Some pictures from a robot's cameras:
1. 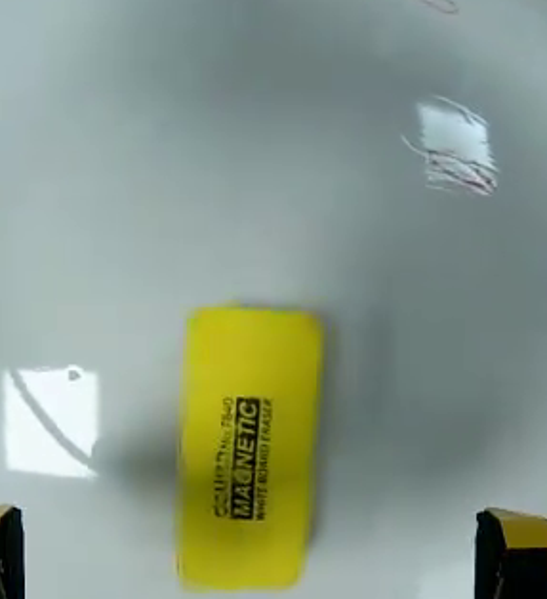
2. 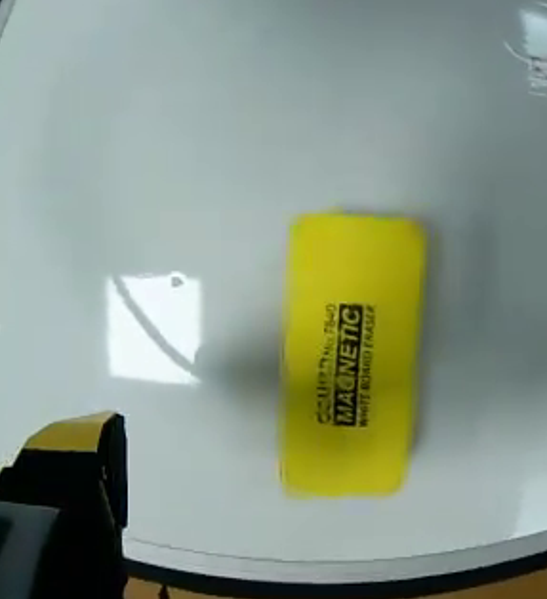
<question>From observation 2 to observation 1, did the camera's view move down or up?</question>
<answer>up</answer>
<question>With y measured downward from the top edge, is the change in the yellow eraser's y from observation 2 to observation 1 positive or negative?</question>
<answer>positive</answer>
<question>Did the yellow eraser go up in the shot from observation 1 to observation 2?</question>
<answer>yes</answer>
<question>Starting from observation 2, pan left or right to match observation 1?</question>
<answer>right</answer>
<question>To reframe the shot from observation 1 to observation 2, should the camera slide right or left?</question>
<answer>left</answer>
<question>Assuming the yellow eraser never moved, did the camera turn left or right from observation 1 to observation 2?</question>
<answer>left</answer>
